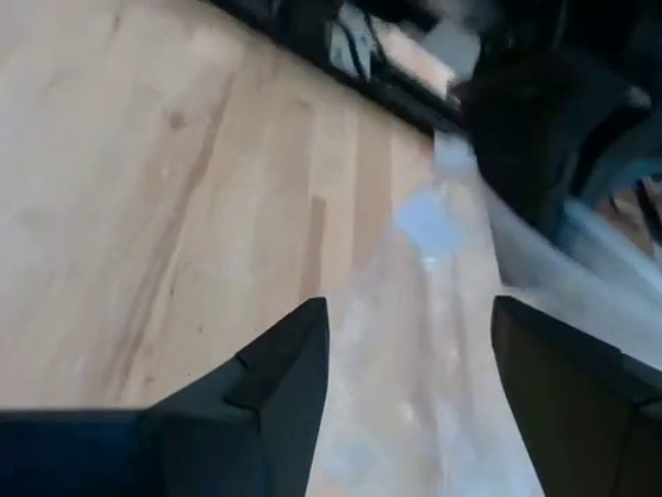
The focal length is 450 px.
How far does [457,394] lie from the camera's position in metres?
0.380

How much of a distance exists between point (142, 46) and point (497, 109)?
31.2 cm

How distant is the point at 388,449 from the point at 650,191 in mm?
2303

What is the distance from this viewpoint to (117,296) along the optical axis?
26.9 cm

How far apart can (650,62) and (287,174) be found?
0.930 feet

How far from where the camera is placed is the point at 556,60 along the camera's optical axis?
13.1cm

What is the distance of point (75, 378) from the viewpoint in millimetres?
240

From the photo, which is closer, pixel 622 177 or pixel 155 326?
pixel 622 177

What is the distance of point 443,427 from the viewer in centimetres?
35.5

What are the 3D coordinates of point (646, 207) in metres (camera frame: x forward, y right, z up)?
(1.888, 1.409, 0.182)

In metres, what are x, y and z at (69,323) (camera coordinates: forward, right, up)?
(0.250, -0.139, -0.040)

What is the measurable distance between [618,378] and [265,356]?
0.055 meters

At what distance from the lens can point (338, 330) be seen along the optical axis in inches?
13.48

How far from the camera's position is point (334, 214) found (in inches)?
15.59

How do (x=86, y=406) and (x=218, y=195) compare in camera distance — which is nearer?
(x=86, y=406)

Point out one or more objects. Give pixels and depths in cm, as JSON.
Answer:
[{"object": "bag", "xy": [457, 304], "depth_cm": 43.3}]

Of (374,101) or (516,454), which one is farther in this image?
(374,101)

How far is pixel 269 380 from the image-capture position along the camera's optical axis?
67 mm
